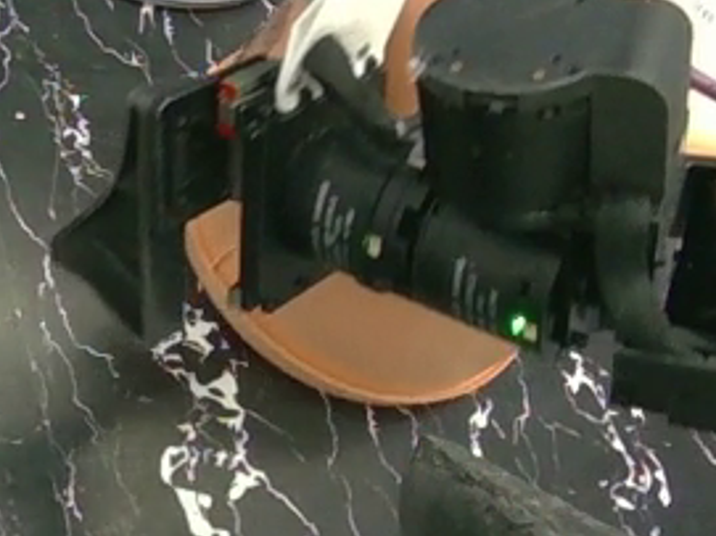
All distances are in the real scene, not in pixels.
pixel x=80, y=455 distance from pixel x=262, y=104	23 centimeters
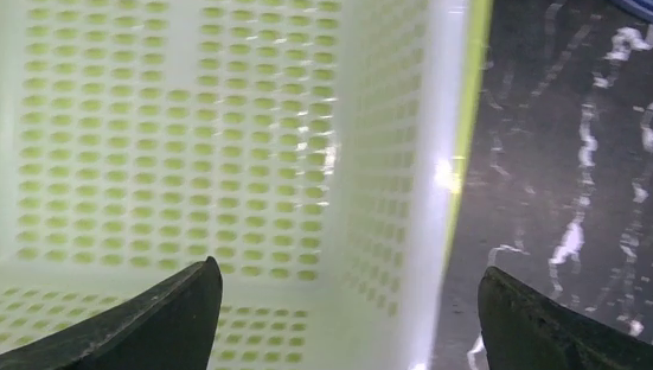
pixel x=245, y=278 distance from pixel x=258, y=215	4 centimeters
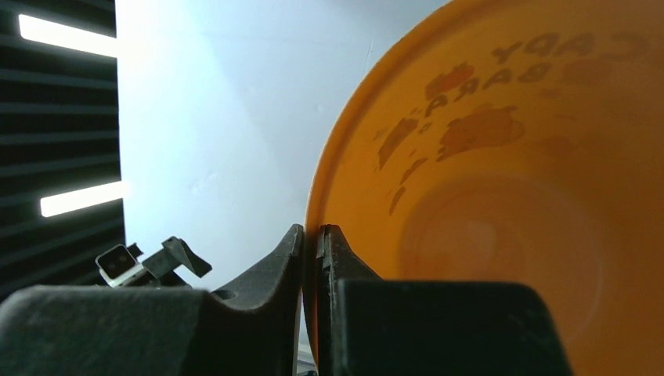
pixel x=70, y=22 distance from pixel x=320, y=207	319 centimeters
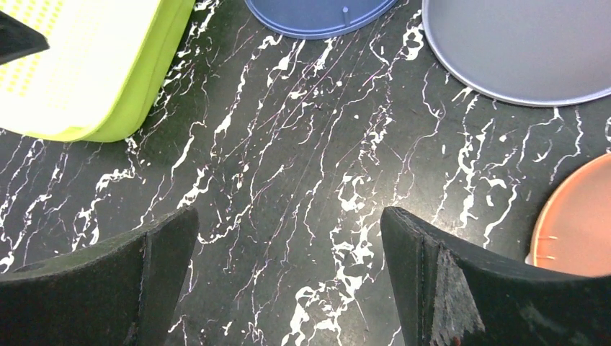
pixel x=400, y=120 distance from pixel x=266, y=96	17 centimeters
